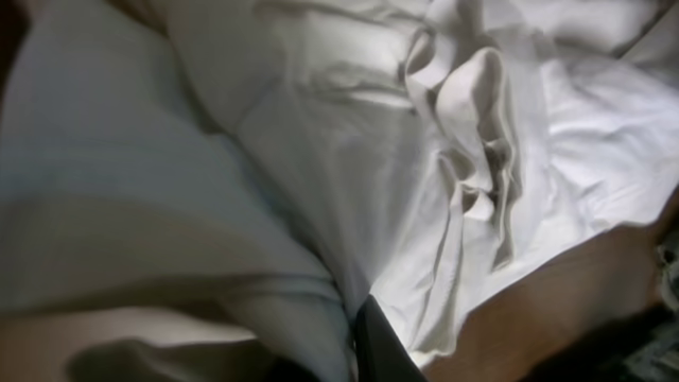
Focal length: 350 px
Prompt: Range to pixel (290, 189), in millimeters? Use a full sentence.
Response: Along the camera's viewing axis, pixel (290, 189) is 160 mm out.

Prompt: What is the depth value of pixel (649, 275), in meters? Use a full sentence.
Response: Measured from the camera, pixel (649, 275) is 0.395 m away.

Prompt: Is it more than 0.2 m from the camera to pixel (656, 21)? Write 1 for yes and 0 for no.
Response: 1

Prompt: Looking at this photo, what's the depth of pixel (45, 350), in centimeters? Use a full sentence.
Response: From where the picture was taken, pixel (45, 350) is about 13.5 cm away.

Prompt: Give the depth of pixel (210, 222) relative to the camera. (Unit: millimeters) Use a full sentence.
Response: From the lens, pixel (210, 222) is about 148 mm away.

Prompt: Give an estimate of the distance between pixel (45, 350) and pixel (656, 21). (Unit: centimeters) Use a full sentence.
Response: The segment joining pixel (45, 350) and pixel (656, 21) has a length of 41.7 cm.

